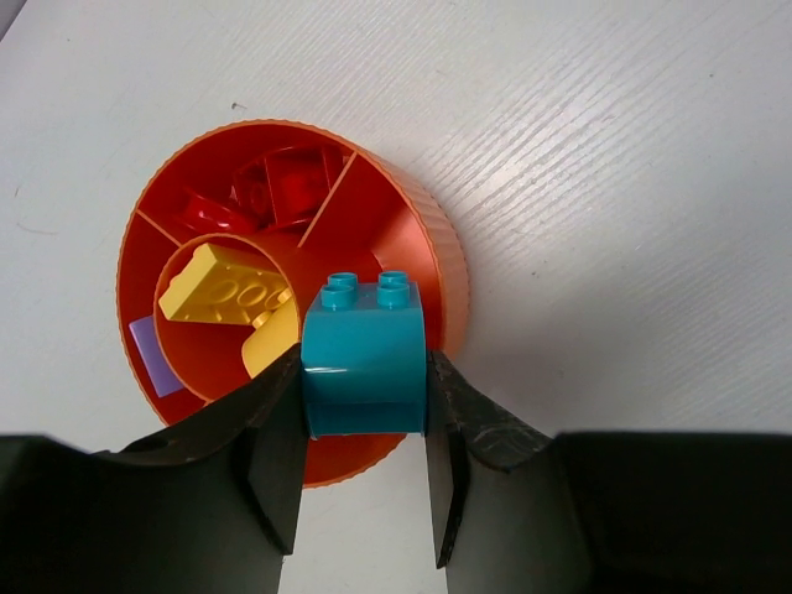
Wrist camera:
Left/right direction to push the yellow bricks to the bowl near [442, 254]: right.
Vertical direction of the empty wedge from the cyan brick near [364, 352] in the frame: up
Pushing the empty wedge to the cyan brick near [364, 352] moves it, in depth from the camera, closer
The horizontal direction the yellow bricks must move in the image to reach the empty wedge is right.
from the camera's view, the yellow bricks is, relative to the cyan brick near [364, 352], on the left.
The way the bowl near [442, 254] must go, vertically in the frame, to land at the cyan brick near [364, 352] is down.
